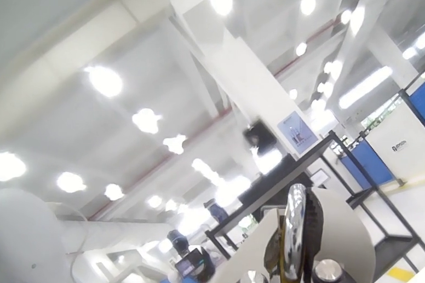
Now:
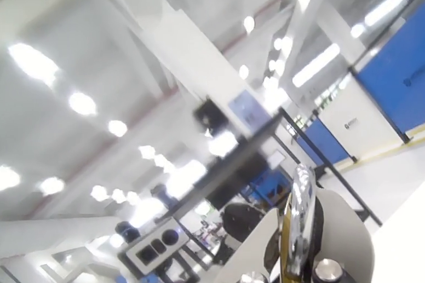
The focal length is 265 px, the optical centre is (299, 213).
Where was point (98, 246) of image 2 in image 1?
[148, 249]
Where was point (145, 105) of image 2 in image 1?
[202, 123]
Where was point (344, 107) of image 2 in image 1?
[392, 129]
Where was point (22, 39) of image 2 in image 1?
[100, 61]
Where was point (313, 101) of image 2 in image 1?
[360, 123]
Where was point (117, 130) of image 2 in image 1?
[173, 146]
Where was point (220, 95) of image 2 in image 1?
[271, 116]
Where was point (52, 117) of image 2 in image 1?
[121, 131]
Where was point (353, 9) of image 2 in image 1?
[405, 33]
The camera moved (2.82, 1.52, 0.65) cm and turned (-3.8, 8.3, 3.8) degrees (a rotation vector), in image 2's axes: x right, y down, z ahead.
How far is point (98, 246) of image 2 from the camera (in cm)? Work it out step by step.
Same point in image 1: (148, 249)
Lens distortion: too large to triangulate
Estimated depth: about 530.0 cm
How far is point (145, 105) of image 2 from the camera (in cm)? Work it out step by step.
Same point in image 1: (202, 123)
Lens distortion: small
Corrected for the turn = (202, 123) rotated by (3.8, -8.3, -3.8) degrees = (145, 104)
Disparity in y = 104 - 105 = -1 px, too small to triangulate
Estimated depth: about 453.4 cm
